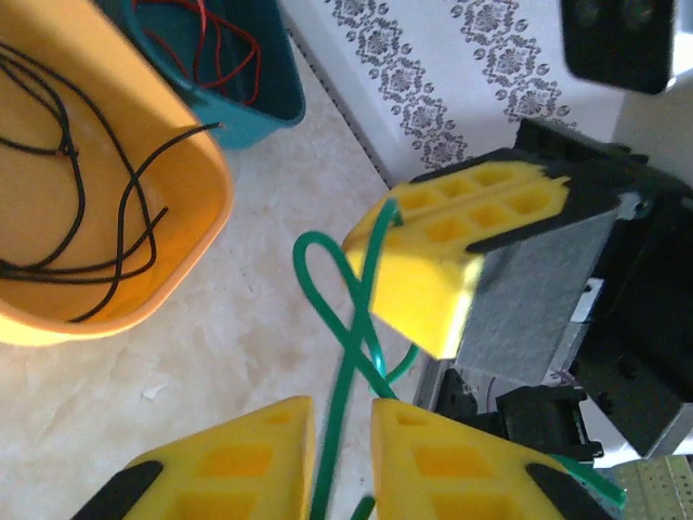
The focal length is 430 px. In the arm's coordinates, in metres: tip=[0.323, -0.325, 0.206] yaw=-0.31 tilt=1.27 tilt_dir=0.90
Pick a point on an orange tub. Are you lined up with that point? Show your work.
Orange tub: pixel (66, 33)
Spot straight below the gripper: (33, 498)
Offset right in the image ≈ -0.093 m, ignoring height (the point only appears right of the landing spot because of the viewpoint)
Offset up in the image ≈ 0.223 m
Image right, in the arm's axes = (cos(yaw), sin(yaw)) = (cos(-0.31), sin(-0.31)) = (0.952, -0.305)
Image up, in the arm's axes = (-sin(yaw), cos(yaw)) = (0.305, 0.952)
Move = offset right × image right + offset up × image up = -0.093 × (0.952, -0.305) + 0.223 × (0.305, 0.952) = (-0.021, 0.241) m
Goal = tip + move = (0.323, -0.325) + (-0.021, 0.241) = (0.302, -0.084) m
Length of the move = √((-0.021)² + 0.241²) = 0.242 m
Lined up (within 0.02 m)? 0.242 ≥ 0.02, so no
